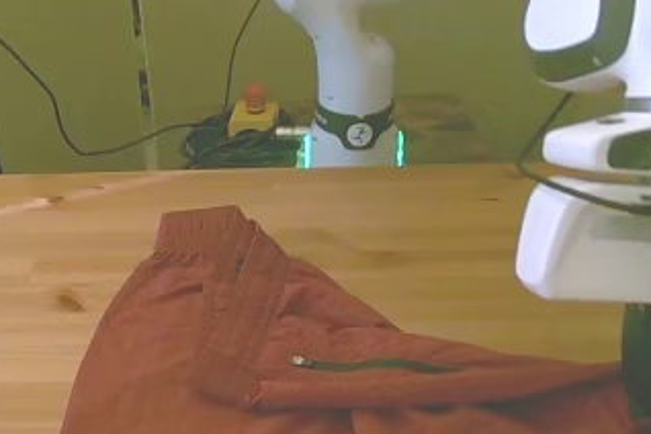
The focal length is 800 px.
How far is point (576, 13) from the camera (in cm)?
51.5
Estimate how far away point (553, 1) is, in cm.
53.5
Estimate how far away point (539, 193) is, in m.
0.497
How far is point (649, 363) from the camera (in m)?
0.505
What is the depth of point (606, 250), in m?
0.484
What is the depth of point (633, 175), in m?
0.471
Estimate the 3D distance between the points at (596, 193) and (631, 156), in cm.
2.8
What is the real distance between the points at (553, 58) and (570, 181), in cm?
10.9
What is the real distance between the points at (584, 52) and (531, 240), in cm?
12.9
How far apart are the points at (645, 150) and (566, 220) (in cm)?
5.8
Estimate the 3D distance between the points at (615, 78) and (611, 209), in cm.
10.8
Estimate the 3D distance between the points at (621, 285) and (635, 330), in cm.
4.3
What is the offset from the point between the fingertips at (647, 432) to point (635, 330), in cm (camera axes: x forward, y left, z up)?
-1.3, 1.5, 6.9
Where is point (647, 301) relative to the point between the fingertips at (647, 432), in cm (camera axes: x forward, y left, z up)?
-2.6, 1.4, 8.8
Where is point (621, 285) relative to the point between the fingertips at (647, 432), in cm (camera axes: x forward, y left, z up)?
-3.6, 3.5, 9.9
